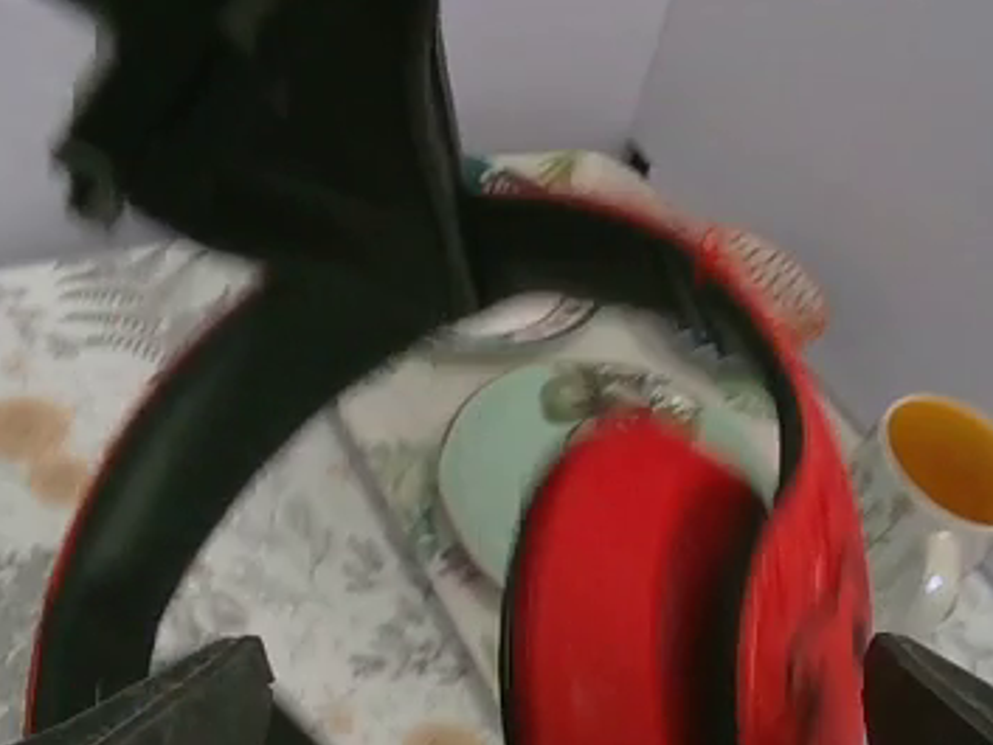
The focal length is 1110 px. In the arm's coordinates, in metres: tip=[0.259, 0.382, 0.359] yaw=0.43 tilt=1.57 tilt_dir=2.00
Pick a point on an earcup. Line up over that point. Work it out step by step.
Earcup: pixel (637, 529)
Where the gripper would land: (561, 663)
Gap right in the image ≈ 0.005 m
Gap up in the image ≈ 0.010 m
Image right, in the arm's axes = (cos(yaw), sin(yaw)) = (cos(0.43), sin(0.43)) = (0.909, 0.417)
Image up, in the arm's axes = (-sin(yaw), cos(yaw)) = (-0.417, 0.909)
Move = gap right × image right + gap up × image up = 0.005 × (0.909, 0.417) + 0.010 × (-0.417, 0.909) = (0.000, 0.011) m
Goal = tip + move = (0.259, 0.382) + (0.000, 0.011) = (0.259, 0.393) m
Length of the move = √(0.000² + 0.011²) = 0.011 m
Lined up before the move (within 0.02 m)? 0.011 < 0.02, so yes
